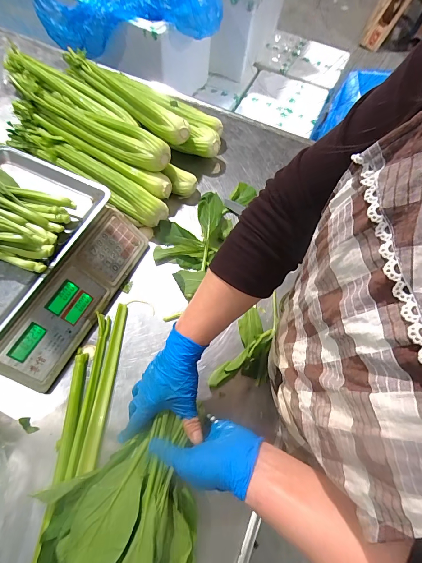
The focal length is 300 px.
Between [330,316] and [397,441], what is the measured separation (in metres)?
0.099

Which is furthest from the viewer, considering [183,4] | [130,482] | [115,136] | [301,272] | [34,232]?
[183,4]

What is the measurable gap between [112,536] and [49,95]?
0.829 m

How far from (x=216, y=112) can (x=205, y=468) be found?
2.805 ft

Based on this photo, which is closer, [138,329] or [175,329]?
[175,329]

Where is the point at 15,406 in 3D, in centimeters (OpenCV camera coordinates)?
(-31.6, 20.1, 49.1)

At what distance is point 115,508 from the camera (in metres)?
0.381

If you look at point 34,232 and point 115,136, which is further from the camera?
point 115,136

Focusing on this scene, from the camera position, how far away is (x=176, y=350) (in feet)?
1.281

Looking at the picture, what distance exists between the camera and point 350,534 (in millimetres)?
267

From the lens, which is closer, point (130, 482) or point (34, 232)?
point (130, 482)

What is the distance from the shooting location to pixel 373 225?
0.214 m

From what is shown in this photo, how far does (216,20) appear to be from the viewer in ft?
3.699

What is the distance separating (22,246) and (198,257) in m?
0.305

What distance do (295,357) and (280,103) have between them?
144.6 centimetres

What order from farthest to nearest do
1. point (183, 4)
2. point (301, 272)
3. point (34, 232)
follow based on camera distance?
point (183, 4) → point (34, 232) → point (301, 272)

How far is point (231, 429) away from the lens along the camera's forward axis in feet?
1.214

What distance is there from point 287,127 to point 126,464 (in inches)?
56.57

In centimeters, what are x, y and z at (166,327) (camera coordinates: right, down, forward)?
(-8.3, 8.5, 56.0)

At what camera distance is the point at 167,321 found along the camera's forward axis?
565 millimetres

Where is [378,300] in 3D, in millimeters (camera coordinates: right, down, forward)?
(117, 13, 211)

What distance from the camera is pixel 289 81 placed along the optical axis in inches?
59.69

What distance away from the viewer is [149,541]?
36.2 centimetres
